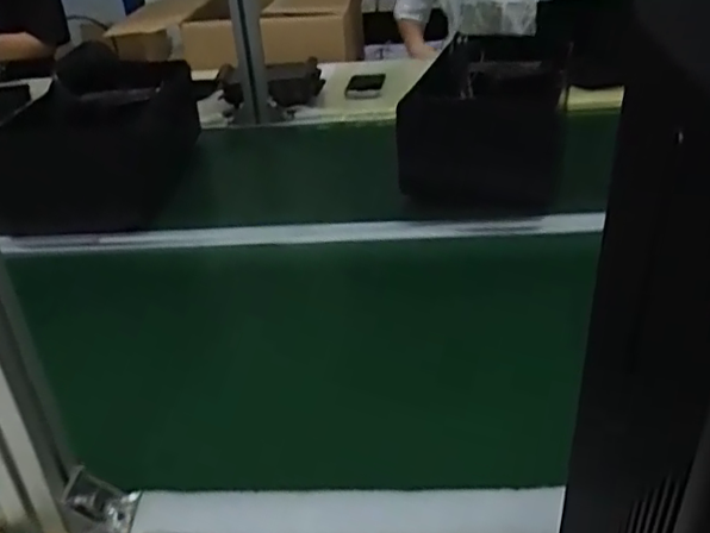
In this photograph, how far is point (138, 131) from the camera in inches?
39.33

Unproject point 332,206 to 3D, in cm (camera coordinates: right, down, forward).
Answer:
(-4.1, -11.2, 132.7)

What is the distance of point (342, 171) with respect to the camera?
130.3cm

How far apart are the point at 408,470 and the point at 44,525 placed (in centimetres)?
32.7

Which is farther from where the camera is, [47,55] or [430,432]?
[47,55]

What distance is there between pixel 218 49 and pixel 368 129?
65.4 centimetres

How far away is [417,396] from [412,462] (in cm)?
6.3

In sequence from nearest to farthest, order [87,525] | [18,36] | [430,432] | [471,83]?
1. [87,525]
2. [430,432]
3. [471,83]
4. [18,36]

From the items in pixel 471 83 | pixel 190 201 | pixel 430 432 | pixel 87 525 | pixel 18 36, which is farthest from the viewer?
pixel 18 36

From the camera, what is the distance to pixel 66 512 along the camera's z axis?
49.5cm

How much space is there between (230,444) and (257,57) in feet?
2.56

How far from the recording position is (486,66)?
102.6cm

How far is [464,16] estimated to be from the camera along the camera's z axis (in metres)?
1.63

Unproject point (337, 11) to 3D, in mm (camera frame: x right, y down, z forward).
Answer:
(-39, -577, 1614)

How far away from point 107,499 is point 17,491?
0.204 feet

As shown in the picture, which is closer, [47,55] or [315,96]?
[315,96]

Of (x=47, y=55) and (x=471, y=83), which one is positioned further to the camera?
(x=47, y=55)

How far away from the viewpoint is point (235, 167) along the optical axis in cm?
125.4

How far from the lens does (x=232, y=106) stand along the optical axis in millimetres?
1297

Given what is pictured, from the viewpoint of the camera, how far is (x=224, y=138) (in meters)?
1.23

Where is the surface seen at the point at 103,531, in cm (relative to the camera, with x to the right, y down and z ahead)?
(-17.8, 18.7, 50.4)

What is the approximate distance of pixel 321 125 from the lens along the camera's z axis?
127.0 centimetres

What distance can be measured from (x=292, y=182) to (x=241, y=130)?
0.13 meters
